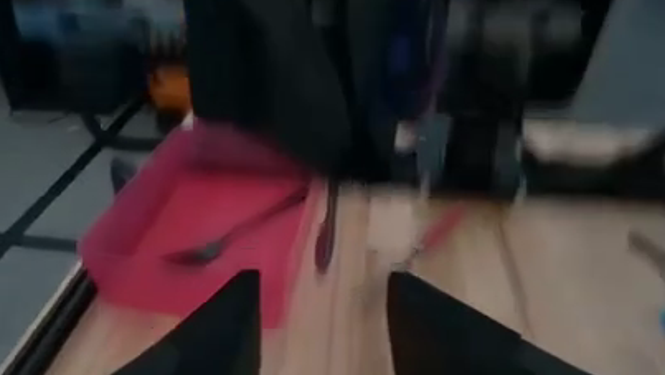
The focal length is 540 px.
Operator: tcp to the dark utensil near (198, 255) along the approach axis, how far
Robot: Around 40cm.
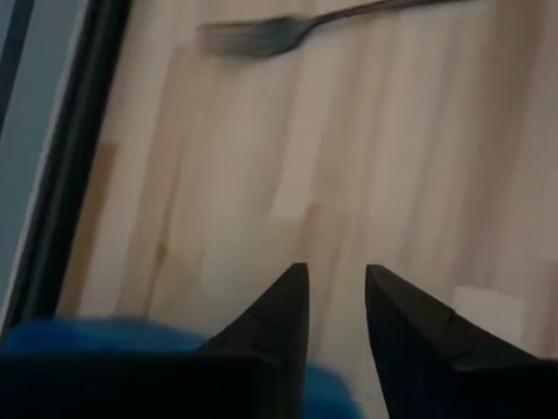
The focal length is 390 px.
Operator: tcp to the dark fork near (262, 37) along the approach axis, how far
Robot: Around 19cm.
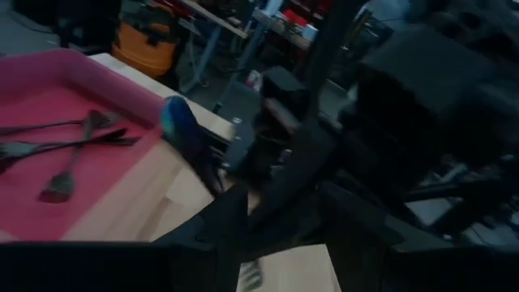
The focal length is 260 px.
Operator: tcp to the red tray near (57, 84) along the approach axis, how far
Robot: Around 31cm.
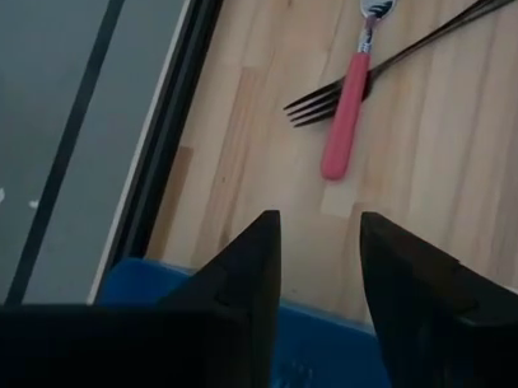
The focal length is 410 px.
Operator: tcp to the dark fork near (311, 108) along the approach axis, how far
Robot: Around 21cm.
